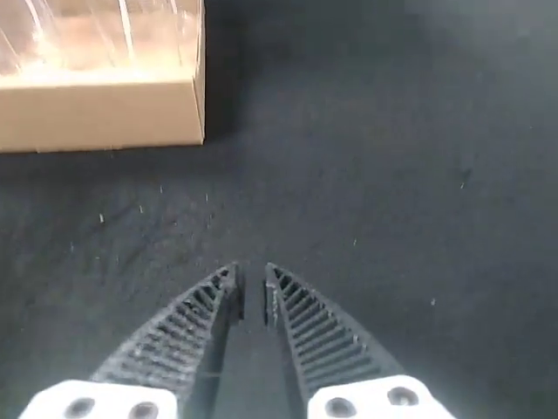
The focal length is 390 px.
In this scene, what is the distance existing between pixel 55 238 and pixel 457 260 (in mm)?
215

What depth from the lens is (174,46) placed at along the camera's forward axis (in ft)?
0.912

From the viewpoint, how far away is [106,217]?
22.2 centimetres

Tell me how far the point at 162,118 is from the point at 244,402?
0.161 metres

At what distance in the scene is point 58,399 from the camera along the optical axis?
7.4 cm

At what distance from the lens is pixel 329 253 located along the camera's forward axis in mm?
206

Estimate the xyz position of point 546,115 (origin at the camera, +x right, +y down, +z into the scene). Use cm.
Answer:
(16.7, -5.4, 24.3)

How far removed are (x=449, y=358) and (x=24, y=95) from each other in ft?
0.838

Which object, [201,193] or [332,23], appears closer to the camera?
[201,193]

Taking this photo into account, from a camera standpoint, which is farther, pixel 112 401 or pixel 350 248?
pixel 350 248

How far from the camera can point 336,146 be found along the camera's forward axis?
0.236 metres

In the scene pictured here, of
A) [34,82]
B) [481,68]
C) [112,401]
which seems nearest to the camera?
[112,401]

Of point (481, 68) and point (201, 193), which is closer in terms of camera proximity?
point (201, 193)

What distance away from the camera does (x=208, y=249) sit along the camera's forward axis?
8.21 inches

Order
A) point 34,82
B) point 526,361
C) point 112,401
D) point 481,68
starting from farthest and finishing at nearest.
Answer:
point 481,68, point 34,82, point 526,361, point 112,401

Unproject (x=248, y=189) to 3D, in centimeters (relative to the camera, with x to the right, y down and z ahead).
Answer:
(-1.4, -0.8, 22.4)

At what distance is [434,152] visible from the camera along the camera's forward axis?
232mm

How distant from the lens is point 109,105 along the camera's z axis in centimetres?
22.8

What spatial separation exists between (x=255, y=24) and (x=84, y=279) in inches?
8.18

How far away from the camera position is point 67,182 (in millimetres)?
234

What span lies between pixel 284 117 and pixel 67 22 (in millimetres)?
188

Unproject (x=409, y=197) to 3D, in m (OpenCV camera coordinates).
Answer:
(0.075, -0.004, 0.219)

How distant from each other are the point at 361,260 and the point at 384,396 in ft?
0.431
